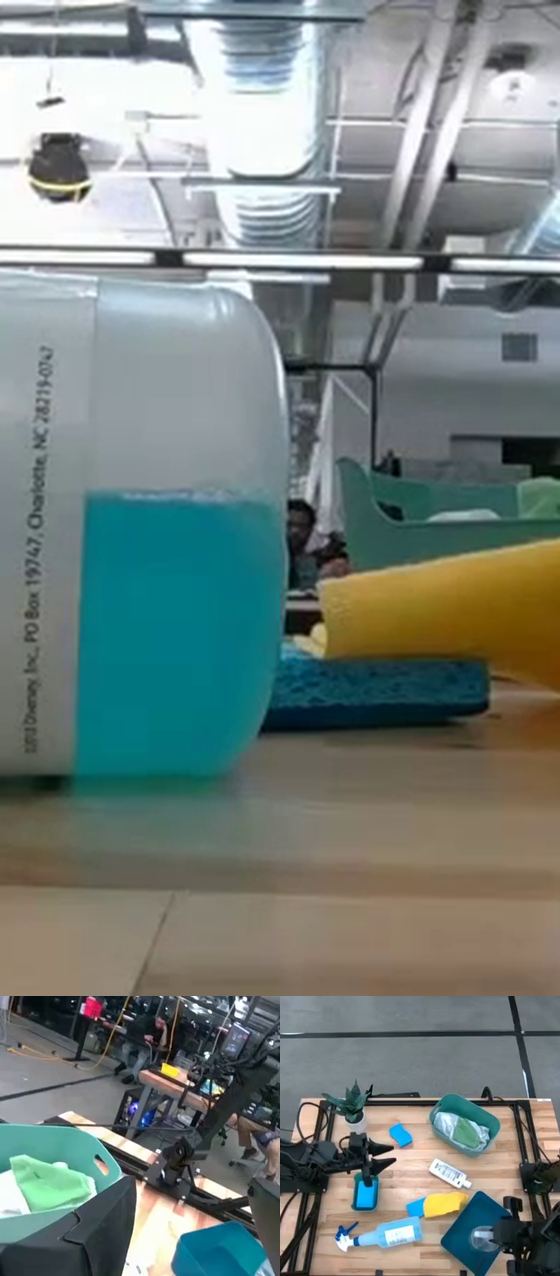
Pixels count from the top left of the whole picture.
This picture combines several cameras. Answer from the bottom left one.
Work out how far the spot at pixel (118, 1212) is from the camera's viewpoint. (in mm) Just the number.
79
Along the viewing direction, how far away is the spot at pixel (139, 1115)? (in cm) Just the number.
210
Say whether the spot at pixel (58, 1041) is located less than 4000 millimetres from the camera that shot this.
No.
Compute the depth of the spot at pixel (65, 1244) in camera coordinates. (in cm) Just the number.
6
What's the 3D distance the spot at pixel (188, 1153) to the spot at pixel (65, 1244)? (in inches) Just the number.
24
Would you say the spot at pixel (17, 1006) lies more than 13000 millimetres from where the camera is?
No.
